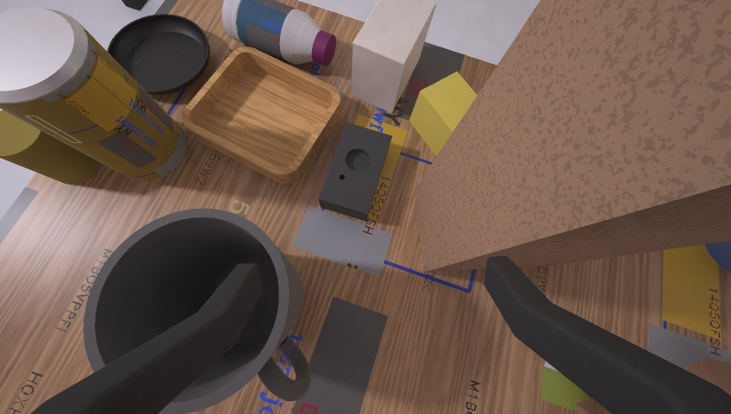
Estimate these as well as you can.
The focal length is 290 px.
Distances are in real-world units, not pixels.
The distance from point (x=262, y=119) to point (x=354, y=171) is 114 millimetres.
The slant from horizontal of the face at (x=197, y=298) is 86 deg.
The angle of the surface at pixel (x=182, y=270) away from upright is 4 deg.
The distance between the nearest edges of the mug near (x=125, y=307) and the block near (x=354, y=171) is 54 millimetres.
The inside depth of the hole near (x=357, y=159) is 6 millimetres.
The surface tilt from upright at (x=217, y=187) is 90 deg.
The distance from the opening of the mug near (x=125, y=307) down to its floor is 107 millimetres.
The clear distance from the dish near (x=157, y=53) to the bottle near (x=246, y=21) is 20 millimetres.
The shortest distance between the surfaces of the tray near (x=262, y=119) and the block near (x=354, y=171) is 15 millimetres.
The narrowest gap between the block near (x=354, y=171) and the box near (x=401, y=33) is 40 millimetres.
